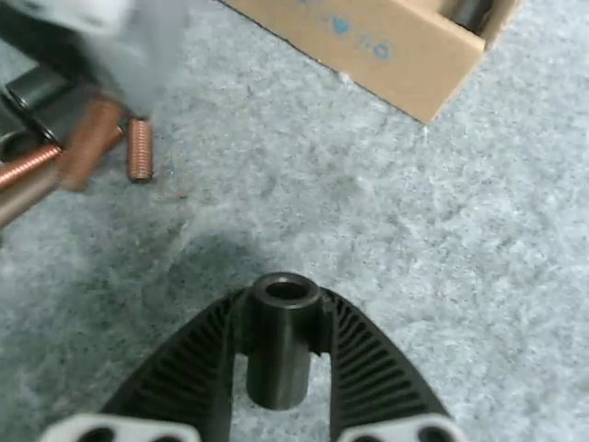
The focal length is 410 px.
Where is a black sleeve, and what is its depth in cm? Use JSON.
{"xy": [280, 358], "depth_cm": 11.1}
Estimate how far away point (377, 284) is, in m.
0.171
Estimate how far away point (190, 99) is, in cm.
19.3
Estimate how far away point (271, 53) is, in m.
0.213
